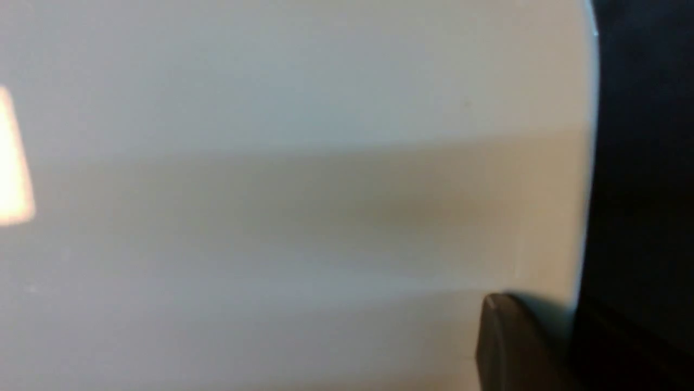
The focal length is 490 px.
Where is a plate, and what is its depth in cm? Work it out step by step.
Location: (270, 190)
Edge pixels: (35, 195), (585, 195)
Size in the image = 585 − 35 = 550 px
Actual size ≈ 13.5 cm
Distance = focal length × actual size ÷ size in the image = 490 × 13.5 ÷ 550 = 12.0 cm
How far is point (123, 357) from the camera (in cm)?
13.2
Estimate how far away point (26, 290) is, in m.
0.13
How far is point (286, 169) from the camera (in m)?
0.12
